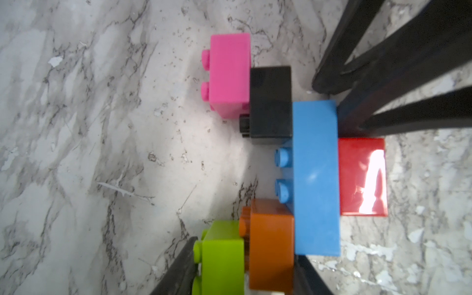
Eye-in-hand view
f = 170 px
- How close are the fingertips to the lime-green brick seen at (218,251), distance-wise (cm)? Use a full sentence.
- The lime-green brick seen at (218,251) lies roughly 2.3 cm from the fingertips.
- Is the target, the blue brick seen at (310,172), left or right of where the fingers are? Use a full sentence.
- The blue brick seen at (310,172) lies to the gripper's right.
- What distance separates the blue brick seen at (310,172) from the camera (cm)? Use a full sentence.
- Judging by eye, the blue brick seen at (310,172) is 7.5 cm from the camera.
- In its own camera frame, must the tool tip rise or drop to point straight at the blue brick seen at (310,172)? Use a full sentence.
- Pointing the TCP at the blue brick seen at (310,172) means moving it in the image up.
